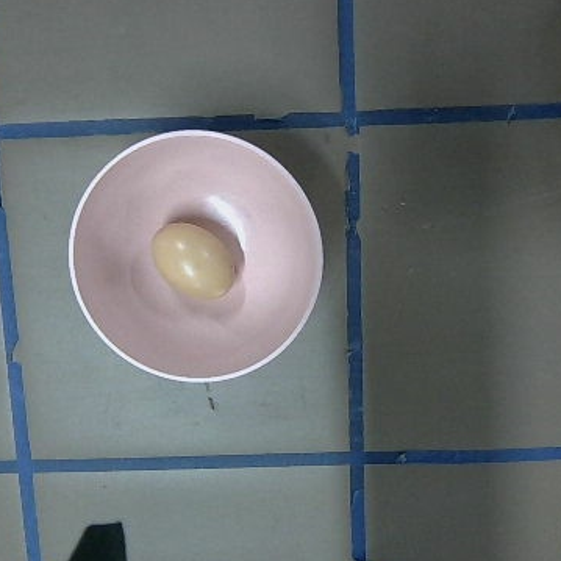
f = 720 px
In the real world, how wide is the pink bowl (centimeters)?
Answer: 14.9 cm
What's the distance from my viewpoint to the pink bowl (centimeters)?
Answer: 46.8 cm
